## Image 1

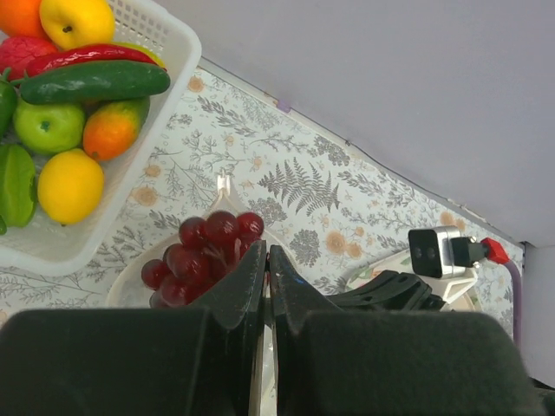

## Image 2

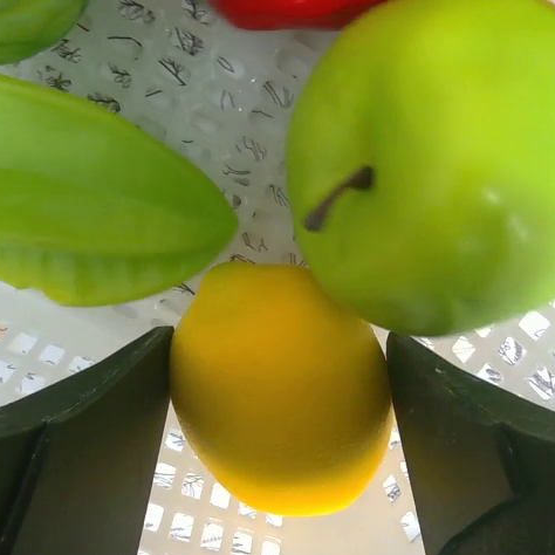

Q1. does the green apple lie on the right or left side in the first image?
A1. Left.

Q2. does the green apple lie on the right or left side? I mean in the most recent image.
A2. Right.

